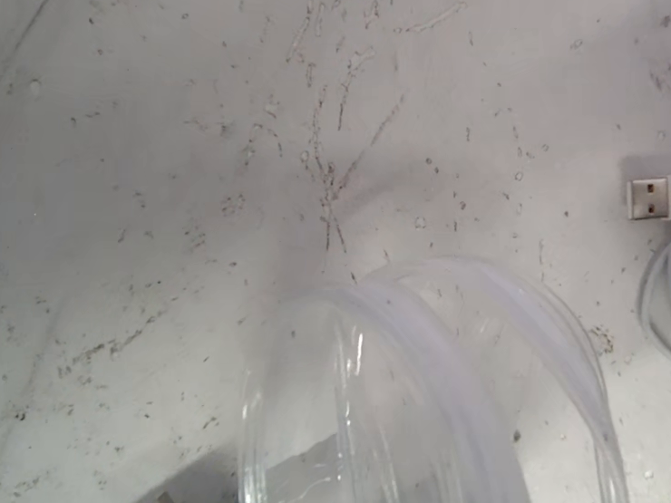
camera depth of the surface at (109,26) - 20.8 centimeters
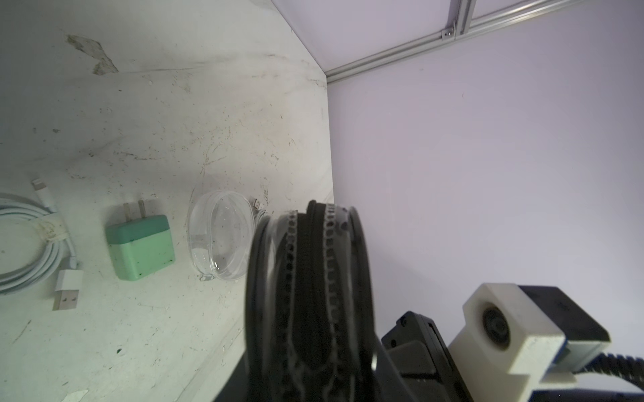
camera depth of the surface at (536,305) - 11.6 centimeters
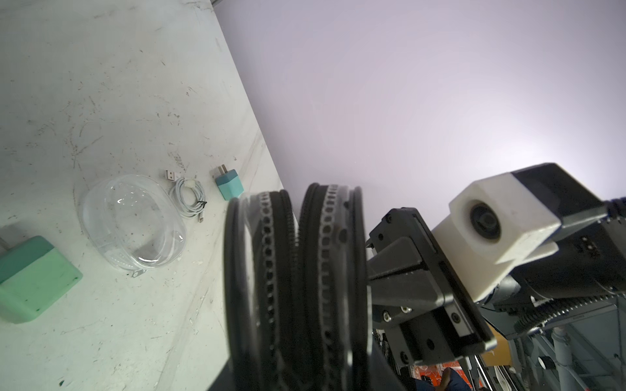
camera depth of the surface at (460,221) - 12.5 centimeters
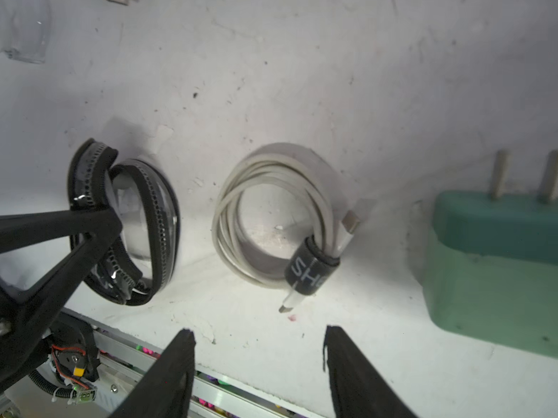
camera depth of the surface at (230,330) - 17.1 centimeters
